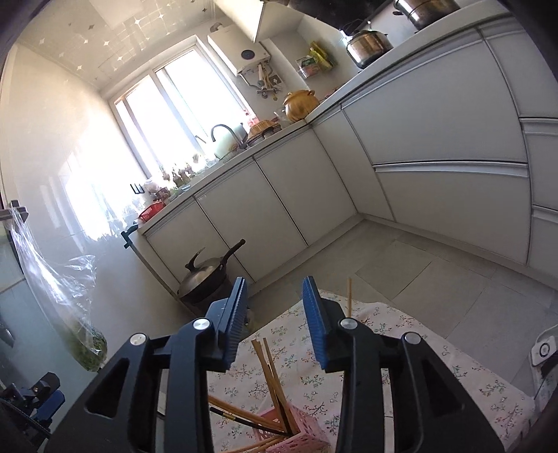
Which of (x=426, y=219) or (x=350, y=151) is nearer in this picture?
(x=426, y=219)

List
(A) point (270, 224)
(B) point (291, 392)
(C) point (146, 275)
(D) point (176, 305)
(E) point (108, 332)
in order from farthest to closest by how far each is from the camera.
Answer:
(A) point (270, 224), (D) point (176, 305), (C) point (146, 275), (E) point (108, 332), (B) point (291, 392)

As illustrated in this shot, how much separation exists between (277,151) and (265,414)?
120.5 centimetres

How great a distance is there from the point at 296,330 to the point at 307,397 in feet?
0.67

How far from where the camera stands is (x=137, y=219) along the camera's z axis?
1164mm

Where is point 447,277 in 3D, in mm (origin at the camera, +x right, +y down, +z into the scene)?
(657, 181, 608)

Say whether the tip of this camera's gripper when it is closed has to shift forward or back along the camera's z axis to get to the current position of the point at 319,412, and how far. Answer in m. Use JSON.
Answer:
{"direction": "forward", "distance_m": 0.156}

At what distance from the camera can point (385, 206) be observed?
3.275ft

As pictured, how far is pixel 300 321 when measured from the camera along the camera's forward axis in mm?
543

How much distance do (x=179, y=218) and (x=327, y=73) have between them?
1514 mm

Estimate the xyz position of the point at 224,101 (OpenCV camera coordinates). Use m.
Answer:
(-0.446, -1.133, 1.615)

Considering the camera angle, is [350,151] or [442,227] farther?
[350,151]

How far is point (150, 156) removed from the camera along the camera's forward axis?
1635 mm

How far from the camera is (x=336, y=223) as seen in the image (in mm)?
1362

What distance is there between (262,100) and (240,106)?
20.4 cm

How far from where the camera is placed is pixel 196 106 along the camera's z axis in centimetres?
159.4

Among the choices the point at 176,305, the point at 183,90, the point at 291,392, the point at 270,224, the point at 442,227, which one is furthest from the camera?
the point at 183,90

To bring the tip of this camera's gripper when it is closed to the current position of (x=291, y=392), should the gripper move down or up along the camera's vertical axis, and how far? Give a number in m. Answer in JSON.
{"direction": "down", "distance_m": 0.304}

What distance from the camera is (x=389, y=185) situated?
87.5 centimetres

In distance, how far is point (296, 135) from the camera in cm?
118.8

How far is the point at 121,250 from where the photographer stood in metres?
0.85

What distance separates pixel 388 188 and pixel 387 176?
72 millimetres

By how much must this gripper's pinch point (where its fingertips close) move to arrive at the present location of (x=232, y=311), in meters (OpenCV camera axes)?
(-0.021, 0.000, -0.038)

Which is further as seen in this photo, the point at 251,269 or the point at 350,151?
the point at 251,269

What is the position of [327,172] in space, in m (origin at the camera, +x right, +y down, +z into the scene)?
(0.320, -0.357, 1.269)

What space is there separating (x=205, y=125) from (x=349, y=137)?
1.28 meters

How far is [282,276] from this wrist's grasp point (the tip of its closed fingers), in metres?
1.27
